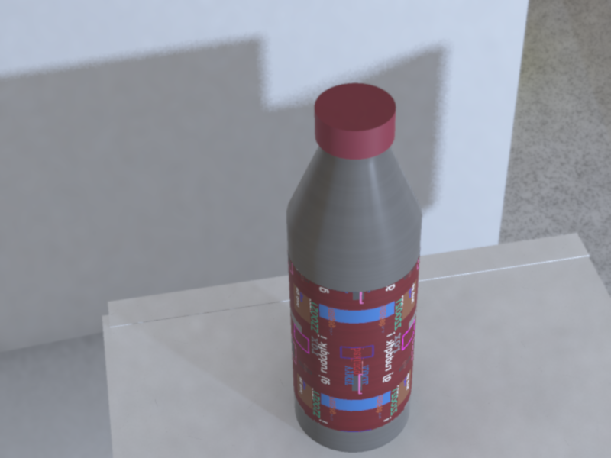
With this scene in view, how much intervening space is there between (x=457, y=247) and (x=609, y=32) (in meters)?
1.859

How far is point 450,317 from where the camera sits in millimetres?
577

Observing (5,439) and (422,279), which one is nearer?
(422,279)

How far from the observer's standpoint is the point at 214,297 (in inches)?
23.26

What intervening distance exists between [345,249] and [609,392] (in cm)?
17.9

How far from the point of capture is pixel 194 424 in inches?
20.90

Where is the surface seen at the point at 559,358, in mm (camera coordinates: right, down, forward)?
(123, 63, 556)

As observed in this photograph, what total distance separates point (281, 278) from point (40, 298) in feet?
1.239

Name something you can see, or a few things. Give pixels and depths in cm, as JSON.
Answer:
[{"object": "bottle", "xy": [353, 275], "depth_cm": 44.2}]

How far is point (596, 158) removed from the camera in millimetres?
2354

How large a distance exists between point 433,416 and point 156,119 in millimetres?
384

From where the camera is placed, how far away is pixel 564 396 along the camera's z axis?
0.538 meters

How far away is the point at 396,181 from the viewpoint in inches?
17.12

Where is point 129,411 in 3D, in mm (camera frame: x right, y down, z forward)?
(-82, 86, 537)

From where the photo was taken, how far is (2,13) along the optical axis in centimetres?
74.8

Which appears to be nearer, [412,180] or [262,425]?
[262,425]

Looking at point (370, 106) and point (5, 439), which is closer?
point (370, 106)

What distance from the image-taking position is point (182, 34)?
0.792 meters
